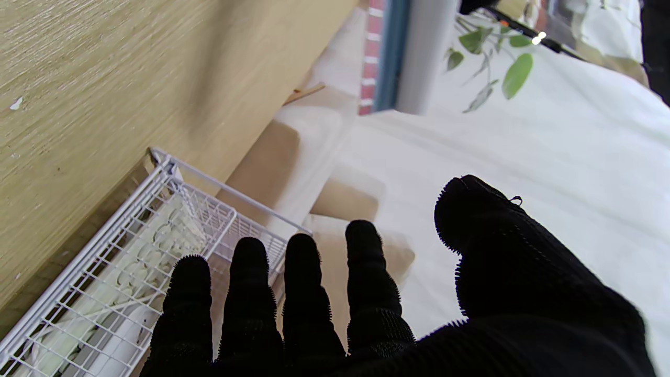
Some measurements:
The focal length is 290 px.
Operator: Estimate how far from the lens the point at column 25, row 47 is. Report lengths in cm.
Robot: 13.3
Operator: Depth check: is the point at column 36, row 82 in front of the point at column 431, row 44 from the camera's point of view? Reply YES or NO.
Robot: YES.
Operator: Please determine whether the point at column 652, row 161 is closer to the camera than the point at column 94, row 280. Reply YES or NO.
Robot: NO.
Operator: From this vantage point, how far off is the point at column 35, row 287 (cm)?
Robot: 21.8
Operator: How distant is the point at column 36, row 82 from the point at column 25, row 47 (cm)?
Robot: 1.9
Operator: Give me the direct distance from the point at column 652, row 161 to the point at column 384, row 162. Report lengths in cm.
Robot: 69.8
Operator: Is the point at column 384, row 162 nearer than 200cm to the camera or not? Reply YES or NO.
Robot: YES.
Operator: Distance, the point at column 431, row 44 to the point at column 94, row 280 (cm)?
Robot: 35.8
